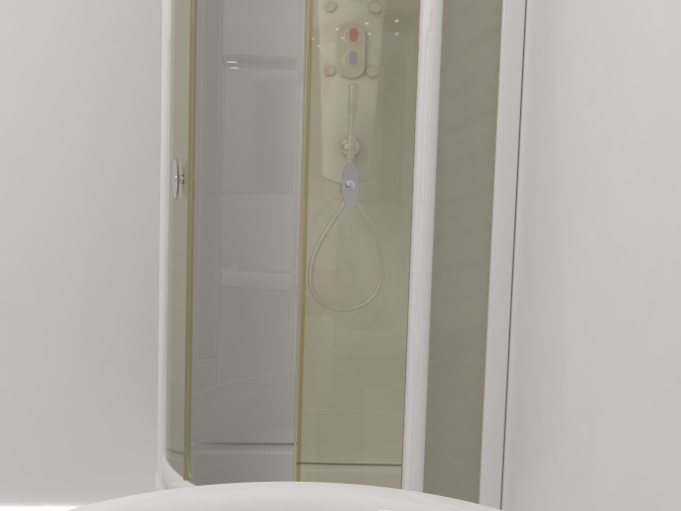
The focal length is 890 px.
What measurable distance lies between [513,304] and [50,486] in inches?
69.2

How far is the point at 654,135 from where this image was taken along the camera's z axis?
1349 millimetres

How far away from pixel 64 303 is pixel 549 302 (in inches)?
68.4

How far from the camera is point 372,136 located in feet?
6.82

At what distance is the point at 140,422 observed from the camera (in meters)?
3.00

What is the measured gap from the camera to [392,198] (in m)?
2.09

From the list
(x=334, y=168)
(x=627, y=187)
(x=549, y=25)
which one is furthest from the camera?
(x=334, y=168)

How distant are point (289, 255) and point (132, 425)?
2.56ft

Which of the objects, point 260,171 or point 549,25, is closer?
point 549,25

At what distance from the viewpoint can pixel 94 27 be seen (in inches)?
114

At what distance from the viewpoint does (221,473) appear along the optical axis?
295cm

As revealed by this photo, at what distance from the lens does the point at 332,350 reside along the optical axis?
2123 mm

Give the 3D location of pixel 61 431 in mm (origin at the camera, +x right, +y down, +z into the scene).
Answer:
(-929, 589, 2990)

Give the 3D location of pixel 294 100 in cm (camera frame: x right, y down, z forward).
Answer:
(-15, -51, 292)

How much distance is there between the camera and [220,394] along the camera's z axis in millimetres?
2988

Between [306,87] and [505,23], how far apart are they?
49cm

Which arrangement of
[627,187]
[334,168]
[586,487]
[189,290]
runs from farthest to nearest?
[189,290] > [334,168] > [586,487] > [627,187]

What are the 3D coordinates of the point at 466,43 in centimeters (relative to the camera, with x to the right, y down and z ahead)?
(29, -49, 207)

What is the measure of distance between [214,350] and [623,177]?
1802 mm

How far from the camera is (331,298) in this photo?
2114 millimetres

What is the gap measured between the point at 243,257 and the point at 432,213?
40.6 inches

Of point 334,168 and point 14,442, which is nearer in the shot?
point 334,168

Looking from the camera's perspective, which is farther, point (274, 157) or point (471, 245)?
point (274, 157)
